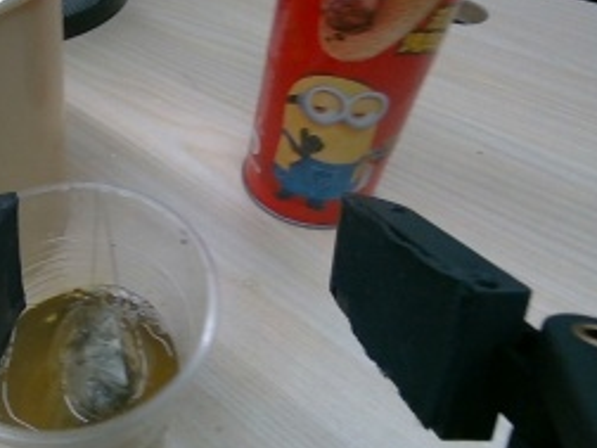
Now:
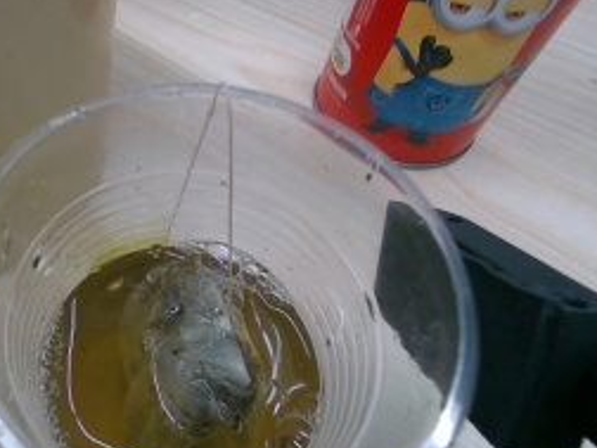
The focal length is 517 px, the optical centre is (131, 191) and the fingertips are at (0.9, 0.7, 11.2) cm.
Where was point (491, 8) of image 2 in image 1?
[340, 110]
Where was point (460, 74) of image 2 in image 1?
[333, 156]
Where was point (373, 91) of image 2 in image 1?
[275, 167]
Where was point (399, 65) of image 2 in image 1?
[288, 148]
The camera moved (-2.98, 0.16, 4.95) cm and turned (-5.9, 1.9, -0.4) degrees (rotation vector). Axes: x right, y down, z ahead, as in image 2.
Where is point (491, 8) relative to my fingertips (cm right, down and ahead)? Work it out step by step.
Same point in image 1: (340, 110)
Lens distortion: small
With the camera's turn undone = (340, 110) rotated by (5.9, -1.9, 0.4) degrees = (325, 57)
Parallax in x = 325 - 491 = -166 px
Pixels from centre = 325 - 131 = 194 px
Depth = (focal length * move right - pixels from centre * move ahead) / parallax = (517 * (-2.98) - 194 * 4.95) / (-166) = (-1540.66 - 960.3) / (-166) = -2500.96 / (-166) = 15.1 cm
Right of the camera = (x - centre x) * depth / focal length = (491 - 131) * 15.1 / 517 = 10.5 cm
Down from the camera = (y - centre y) * depth / focal length = (8 - 191) * 15.1 / 517 = -5.3 cm
Offset = (right, down, depth) - fingertips = (10.5, -5.3, 15.1) - (0.9, 0.7, 11.2) = (9.6, -6.0, 3.9) cm
Would closing now pinch that exact spot? no
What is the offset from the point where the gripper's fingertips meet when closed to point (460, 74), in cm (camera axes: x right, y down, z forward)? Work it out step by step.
Same point in image 1: (333, 156)
Lens distortion: small
With the camera's turn undone = (333, 156) rotated by (5.9, -1.9, 0.4) degrees = (316, 104)
Parallax in x = 316 - 460 = -144 px
Pixels from centre = 316 - 131 = 185 px
Depth = (focal length * move right - pixels from centre * move ahead) / parallax = (517 * (-2.98) - 185 * 4.95) / (-144) = (-1540.66 - 915.75) / (-144) = -2456.41 / (-144) = 17.1 cm
Right of the camera = (x - centre x) * depth / focal length = (460 - 131) * 17.1 / 517 = 10.9 cm
Down from the camera = (y - centre y) * depth / focal length = (74 - 191) * 17.1 / 517 = -3.9 cm
Offset = (right, down, depth) - fingertips = (10.9, -3.9, 17.1) - (0.9, 0.7, 11.2) = (10.0, -4.6, 5.9) cm
Would closing now pinch that exact spot? no
